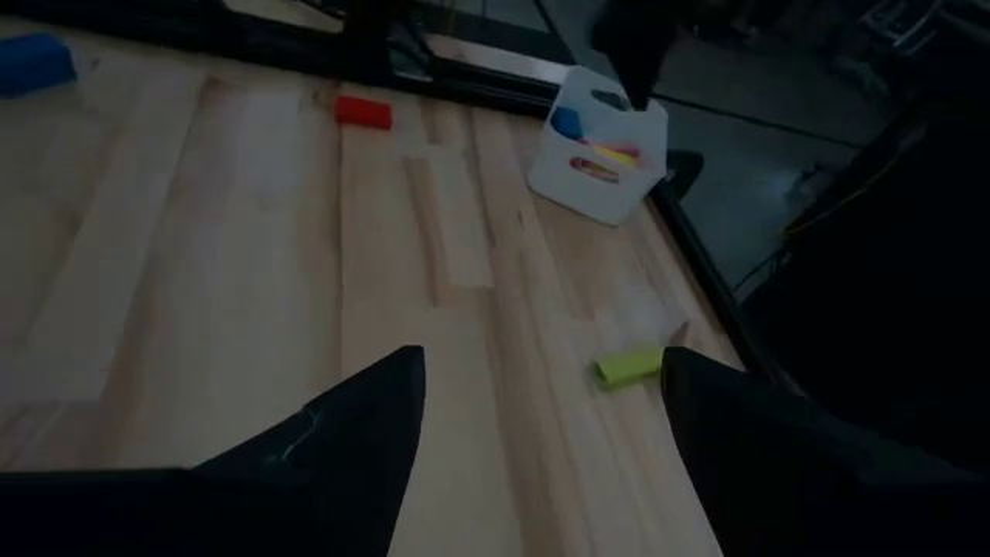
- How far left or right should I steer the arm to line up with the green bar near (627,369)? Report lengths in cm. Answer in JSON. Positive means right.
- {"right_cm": 9.8}
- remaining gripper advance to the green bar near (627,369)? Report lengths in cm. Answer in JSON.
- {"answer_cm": 28.0}
